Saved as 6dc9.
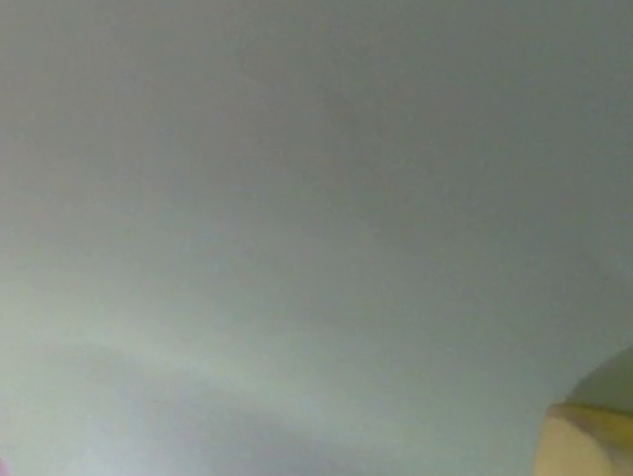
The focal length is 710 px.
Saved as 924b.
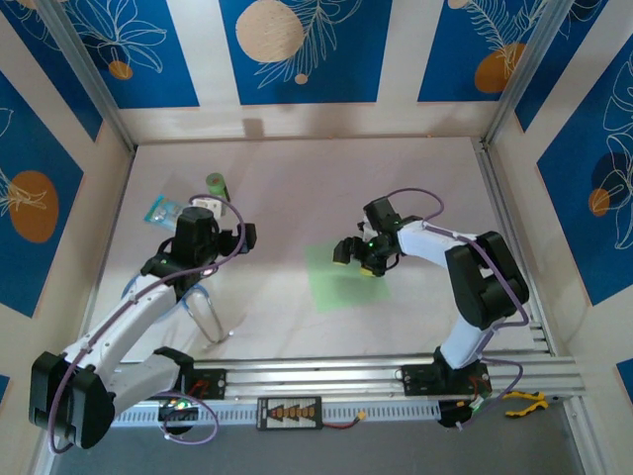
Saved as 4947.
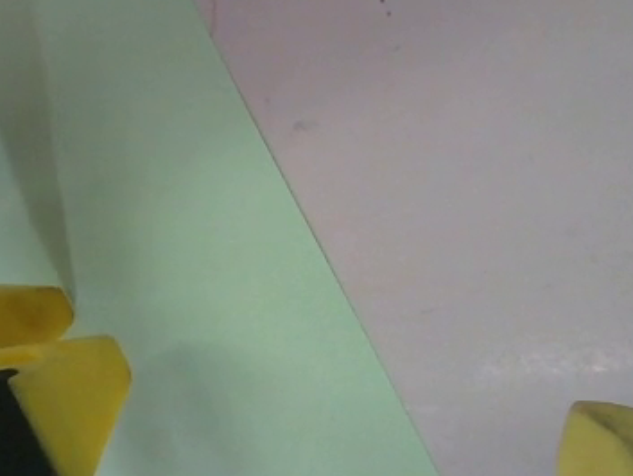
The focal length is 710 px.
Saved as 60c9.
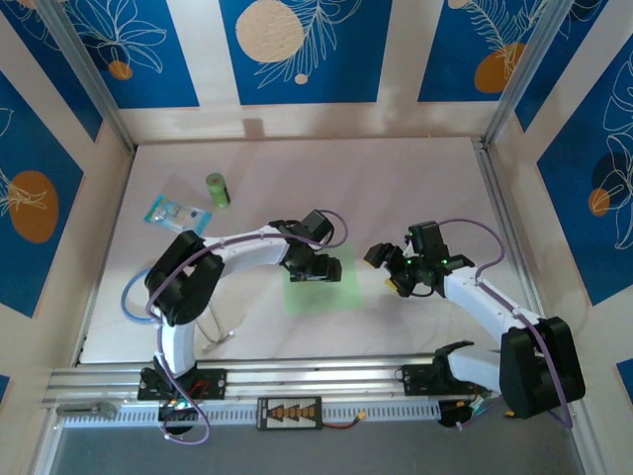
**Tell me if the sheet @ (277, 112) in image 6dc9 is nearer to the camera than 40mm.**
no

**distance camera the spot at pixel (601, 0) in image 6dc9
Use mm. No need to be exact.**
~71mm

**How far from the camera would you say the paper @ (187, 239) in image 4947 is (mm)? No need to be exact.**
~195mm

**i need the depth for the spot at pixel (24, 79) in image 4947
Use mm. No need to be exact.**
~215mm

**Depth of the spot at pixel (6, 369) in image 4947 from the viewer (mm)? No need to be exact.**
~158mm

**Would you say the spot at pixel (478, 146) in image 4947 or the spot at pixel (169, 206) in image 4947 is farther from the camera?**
the spot at pixel (169, 206) in image 4947

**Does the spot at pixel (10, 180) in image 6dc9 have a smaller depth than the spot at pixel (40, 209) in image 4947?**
yes

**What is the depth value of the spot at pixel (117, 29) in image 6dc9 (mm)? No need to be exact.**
~101mm

